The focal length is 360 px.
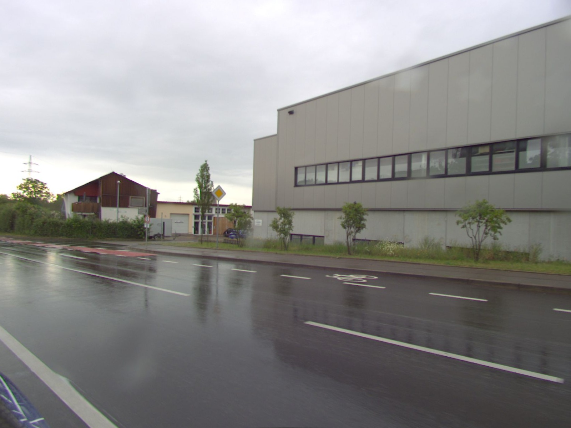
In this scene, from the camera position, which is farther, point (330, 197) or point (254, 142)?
point (254, 142)

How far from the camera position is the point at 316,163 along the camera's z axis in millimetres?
23859

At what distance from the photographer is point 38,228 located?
38.5m

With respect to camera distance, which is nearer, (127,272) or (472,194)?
(472,194)

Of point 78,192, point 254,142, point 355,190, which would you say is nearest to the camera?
point 355,190

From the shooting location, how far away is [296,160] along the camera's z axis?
2533cm

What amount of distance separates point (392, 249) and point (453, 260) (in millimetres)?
2515

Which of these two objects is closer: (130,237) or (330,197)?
(330,197)

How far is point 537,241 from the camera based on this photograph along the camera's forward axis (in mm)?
14443

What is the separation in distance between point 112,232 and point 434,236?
111ft

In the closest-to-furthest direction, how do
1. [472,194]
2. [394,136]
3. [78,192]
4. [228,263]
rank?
[228,263], [472,194], [394,136], [78,192]

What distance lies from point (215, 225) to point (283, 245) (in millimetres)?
38678

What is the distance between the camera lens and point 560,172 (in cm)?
1382

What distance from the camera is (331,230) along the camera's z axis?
75.4 ft

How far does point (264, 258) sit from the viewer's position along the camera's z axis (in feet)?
43.9

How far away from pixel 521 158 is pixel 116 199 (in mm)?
47225

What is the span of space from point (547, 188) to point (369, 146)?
357 inches

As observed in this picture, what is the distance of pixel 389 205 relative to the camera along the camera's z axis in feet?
64.1

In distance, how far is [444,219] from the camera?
57.0ft

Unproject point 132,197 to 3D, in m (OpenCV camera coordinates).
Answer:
(-21.32, -2.28, 49.94)

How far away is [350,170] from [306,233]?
568 centimetres

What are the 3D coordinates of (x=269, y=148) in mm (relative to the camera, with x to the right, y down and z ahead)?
(-1583, -6470, 36041)

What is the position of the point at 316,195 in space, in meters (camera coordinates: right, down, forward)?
(2.09, -1.20, 23.82)
